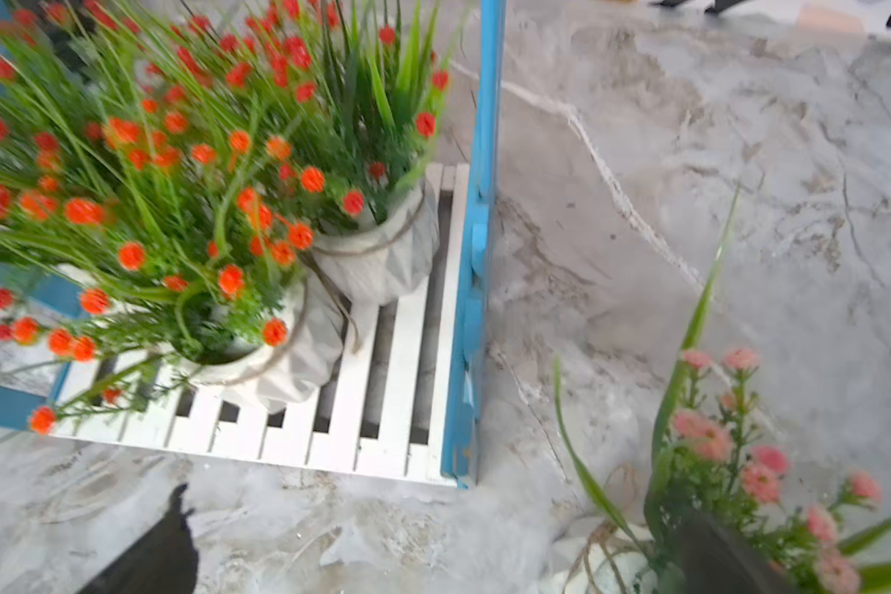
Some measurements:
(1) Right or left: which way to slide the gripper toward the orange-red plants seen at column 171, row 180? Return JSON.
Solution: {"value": "left"}
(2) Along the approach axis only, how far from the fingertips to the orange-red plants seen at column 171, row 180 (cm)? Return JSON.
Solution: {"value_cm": 13.5}
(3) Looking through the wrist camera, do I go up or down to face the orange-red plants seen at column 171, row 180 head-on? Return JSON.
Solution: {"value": "up"}
